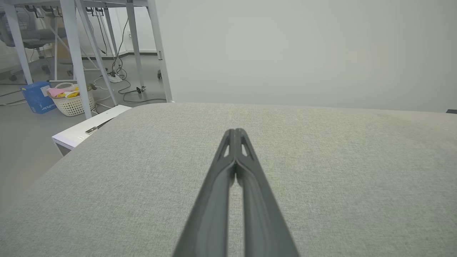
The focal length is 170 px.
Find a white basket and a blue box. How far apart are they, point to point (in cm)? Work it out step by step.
White basket: pixel (73, 103), depth ≈ 116.2 cm
Blue box: pixel (35, 96), depth ≈ 119.8 cm
Offset across the image ≈ 34.0 cm
Depth offset = 119.8 - 116.2 = 3.6 cm
Straight-line distance = √(offset across the image² + depth offset²) = √(34.0² + 3.6²) = 34.2 cm
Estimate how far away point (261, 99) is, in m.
0.71
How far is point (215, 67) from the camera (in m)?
0.67
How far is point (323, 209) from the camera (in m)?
0.21
